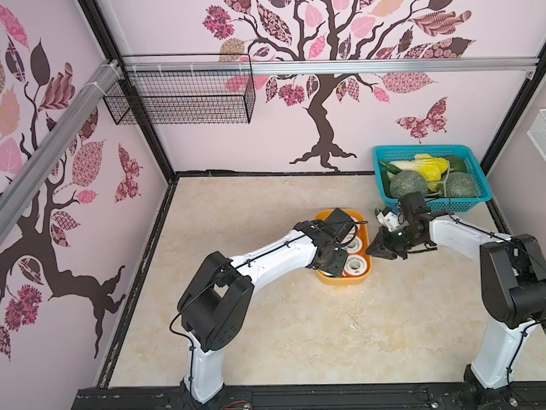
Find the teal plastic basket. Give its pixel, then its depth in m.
(383, 153), 1.183 m
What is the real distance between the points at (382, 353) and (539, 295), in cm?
43.3
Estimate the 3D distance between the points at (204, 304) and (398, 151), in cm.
90.8
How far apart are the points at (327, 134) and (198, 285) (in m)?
0.79
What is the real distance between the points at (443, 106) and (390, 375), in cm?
82.5
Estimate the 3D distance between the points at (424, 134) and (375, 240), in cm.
48.6
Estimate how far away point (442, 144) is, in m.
1.19
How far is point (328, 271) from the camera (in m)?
0.82
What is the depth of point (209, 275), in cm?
50.8
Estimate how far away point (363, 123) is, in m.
1.13
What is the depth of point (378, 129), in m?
1.15
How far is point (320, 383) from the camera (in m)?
0.79
